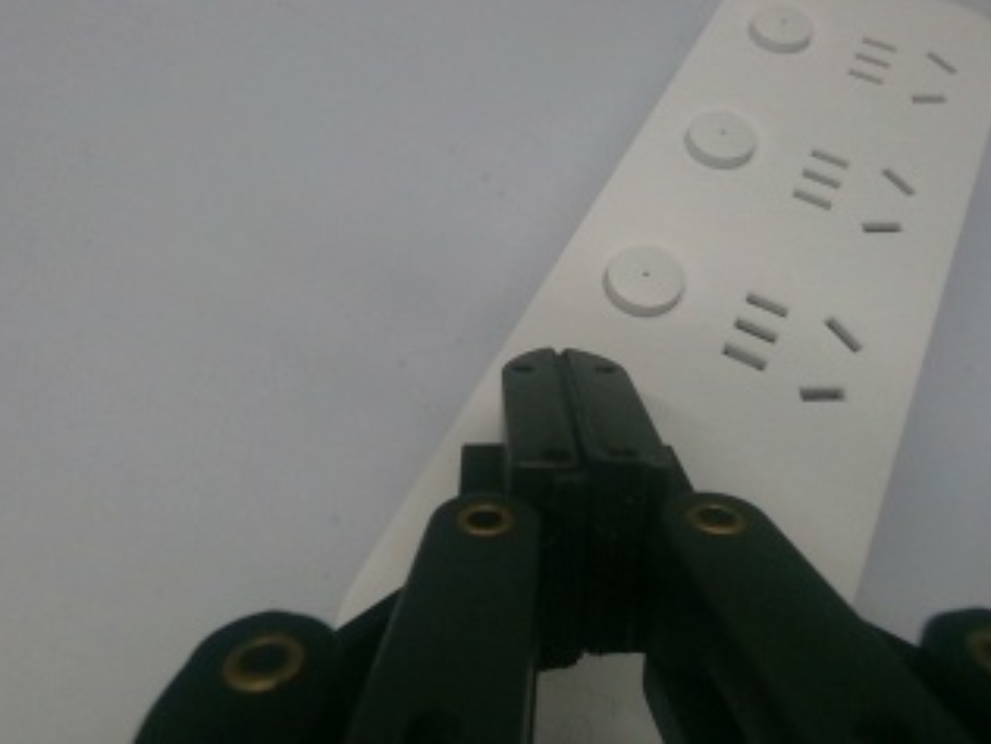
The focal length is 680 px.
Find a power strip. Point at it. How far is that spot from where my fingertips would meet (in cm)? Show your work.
Where the fingertips would meet: at (535, 419), depth ≈ 11.2 cm
Power strip: at (747, 274), depth ≈ 13.3 cm
Forward = object depth - fingertip depth = 13.3 - 11.2 = 2.1 cm
Right of the fingertips ≈ 4.3 cm
Down from the fingertips ≈ -2.7 cm
Distance = √(forward² + right² + down²) = √(2.1² + 4.3² + (-2.7)²) = 5.5 cm
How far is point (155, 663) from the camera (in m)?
0.127
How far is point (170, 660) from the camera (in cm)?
12.7
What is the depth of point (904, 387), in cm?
12.1
